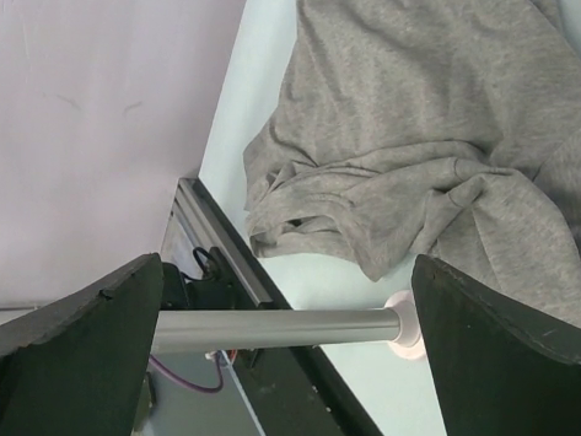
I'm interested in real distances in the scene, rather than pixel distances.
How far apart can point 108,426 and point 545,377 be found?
8.8cm

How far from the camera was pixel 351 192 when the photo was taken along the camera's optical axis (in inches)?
17.77

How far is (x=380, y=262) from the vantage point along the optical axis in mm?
419

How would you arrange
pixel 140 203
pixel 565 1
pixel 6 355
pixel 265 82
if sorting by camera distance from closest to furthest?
pixel 6 355
pixel 565 1
pixel 265 82
pixel 140 203

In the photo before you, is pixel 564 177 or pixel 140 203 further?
pixel 140 203

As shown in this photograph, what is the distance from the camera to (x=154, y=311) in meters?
0.142

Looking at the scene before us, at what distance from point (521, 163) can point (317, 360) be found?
325 mm

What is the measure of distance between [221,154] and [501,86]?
51.2 cm

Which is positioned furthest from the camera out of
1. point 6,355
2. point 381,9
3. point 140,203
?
point 140,203

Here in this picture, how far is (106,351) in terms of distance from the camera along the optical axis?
0.105 meters

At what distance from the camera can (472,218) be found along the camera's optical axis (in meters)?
0.336

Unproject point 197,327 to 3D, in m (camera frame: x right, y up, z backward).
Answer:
(-0.054, -0.063, -0.277)

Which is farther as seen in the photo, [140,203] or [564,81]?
[140,203]

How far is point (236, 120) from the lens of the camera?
732mm

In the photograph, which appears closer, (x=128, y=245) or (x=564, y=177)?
(x=564, y=177)

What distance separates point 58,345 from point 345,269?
16.79 inches

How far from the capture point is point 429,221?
35.0 centimetres

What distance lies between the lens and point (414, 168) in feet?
1.216

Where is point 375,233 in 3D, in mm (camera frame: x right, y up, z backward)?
(75, -14, -425)

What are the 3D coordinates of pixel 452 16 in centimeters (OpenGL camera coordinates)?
(12.6, 15.6, -36.6)

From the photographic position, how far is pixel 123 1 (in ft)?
2.303

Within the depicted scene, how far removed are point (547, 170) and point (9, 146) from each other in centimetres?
75.2

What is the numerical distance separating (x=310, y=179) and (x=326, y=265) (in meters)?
0.097
